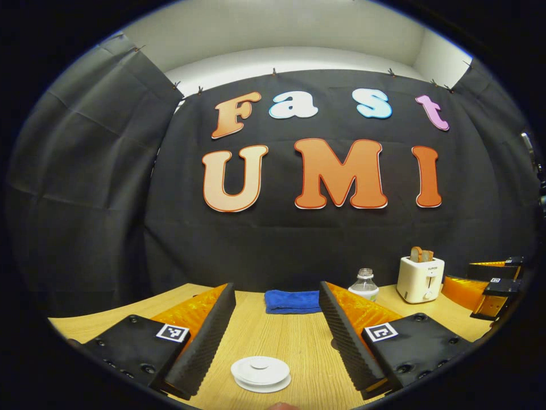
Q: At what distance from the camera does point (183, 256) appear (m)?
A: roughly 0.731 m
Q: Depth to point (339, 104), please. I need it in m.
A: roughly 0.717 m
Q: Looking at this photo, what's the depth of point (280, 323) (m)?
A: roughly 0.398 m
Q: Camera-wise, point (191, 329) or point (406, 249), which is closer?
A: point (191, 329)
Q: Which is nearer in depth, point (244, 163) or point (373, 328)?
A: point (373, 328)
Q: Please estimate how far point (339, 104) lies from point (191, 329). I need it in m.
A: roughly 0.975 m
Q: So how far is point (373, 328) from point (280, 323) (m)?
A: roughly 0.458 m
